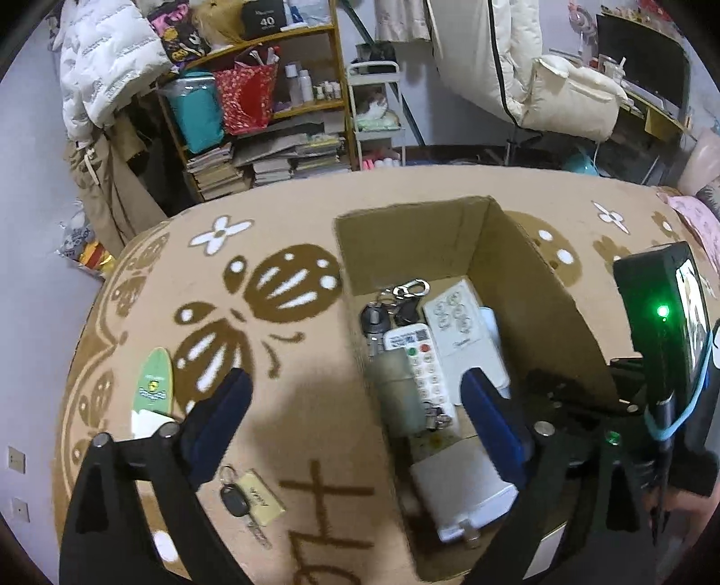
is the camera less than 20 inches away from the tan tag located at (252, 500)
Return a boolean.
True
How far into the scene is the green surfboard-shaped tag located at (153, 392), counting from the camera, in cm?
Roughly 23.4 centimeters.
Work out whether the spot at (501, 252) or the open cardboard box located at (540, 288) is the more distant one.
The spot at (501, 252) is further away.
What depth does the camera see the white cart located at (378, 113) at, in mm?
Its depth is about 929 millimeters.
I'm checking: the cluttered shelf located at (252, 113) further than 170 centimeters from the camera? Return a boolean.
False
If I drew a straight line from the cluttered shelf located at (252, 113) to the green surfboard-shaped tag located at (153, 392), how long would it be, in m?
Somewhere around 0.911 meters.
